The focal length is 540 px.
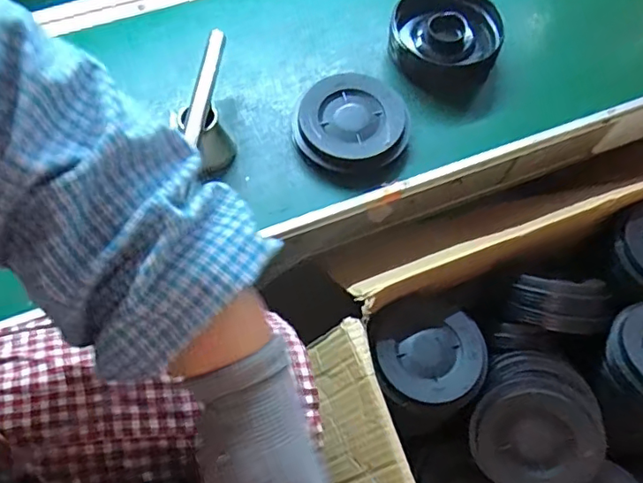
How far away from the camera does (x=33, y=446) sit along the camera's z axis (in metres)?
0.33

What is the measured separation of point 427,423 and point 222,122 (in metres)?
0.40

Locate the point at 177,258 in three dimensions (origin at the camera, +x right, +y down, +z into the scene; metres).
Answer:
(-0.066, 0.008, 0.245)

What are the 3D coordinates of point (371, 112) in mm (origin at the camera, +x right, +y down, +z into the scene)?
(52, -134, 561)

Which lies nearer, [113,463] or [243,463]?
[243,463]

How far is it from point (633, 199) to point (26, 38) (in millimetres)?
611

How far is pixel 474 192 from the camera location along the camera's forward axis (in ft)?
2.35

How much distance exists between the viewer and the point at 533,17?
67.7cm

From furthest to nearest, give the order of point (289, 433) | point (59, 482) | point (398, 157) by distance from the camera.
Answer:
point (398, 157), point (59, 482), point (289, 433)

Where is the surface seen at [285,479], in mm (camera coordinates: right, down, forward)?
(-17, 111, 251)

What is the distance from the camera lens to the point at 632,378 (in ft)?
1.78

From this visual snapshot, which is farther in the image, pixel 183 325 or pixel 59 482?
pixel 59 482

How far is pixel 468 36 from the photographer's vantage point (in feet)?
1.96

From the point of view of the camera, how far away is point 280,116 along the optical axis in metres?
0.59

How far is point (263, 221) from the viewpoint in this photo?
0.53m

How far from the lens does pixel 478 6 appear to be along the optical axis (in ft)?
1.94

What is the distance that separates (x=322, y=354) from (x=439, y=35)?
0.37 m

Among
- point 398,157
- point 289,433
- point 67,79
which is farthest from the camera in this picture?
point 398,157

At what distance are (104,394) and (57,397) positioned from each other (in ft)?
0.10

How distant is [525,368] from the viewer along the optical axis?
550 mm

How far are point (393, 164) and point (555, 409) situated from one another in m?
0.28

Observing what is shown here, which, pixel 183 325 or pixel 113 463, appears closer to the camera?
pixel 183 325

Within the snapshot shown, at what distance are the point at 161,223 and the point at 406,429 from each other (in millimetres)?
468
